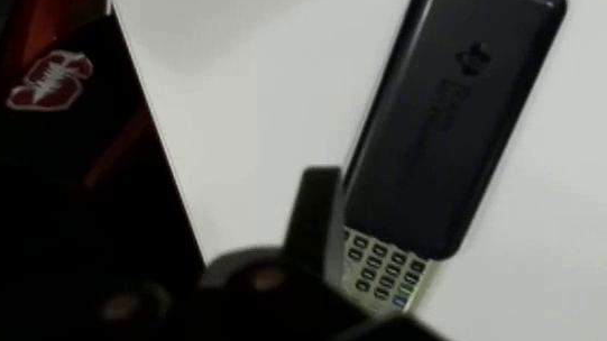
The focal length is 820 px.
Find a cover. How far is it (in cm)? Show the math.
Pixel: (462, 108)
Opposite edges: (382, 78), (510, 130)
Size in the image = sqrt((510 - 382)^2 + (130 - 78)^2) = 138 px
Actual size: about 8.3 cm
Distance from the camera = focal length * actual size / size in the image = 820 * 8.3 / 138 = 49.3 cm
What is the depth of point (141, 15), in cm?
50.3
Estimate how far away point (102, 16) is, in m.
0.783
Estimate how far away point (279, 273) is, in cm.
11.7
